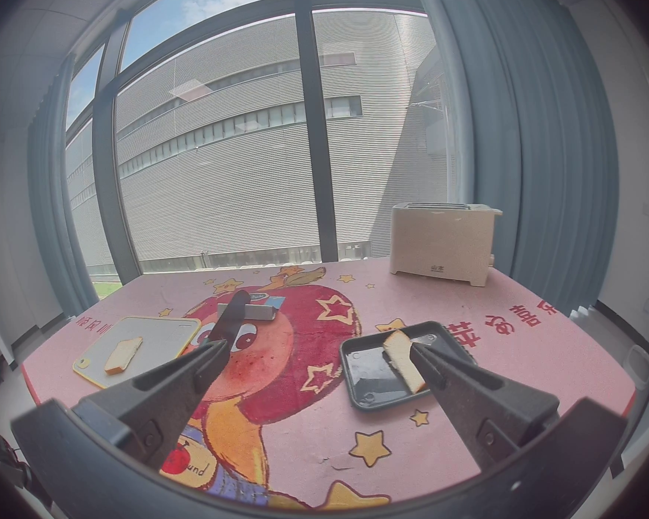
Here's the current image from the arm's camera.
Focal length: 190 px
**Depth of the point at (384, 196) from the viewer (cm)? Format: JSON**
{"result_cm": 79.4}

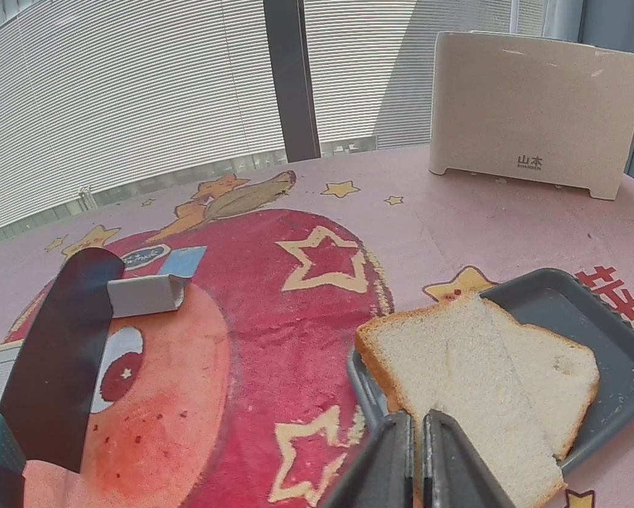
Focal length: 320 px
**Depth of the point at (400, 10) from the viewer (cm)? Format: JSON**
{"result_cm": 56.5}

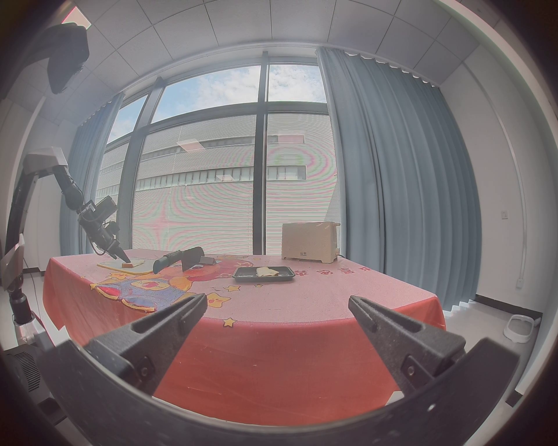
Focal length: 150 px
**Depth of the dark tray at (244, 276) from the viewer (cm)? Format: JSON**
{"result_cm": 35.5}

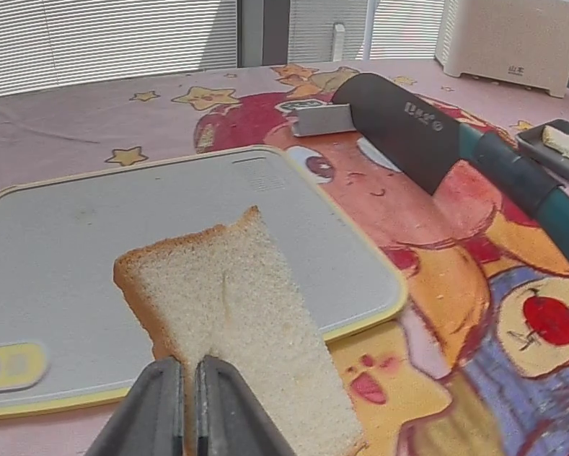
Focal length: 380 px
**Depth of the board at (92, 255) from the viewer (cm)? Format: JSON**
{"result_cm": 21.3}

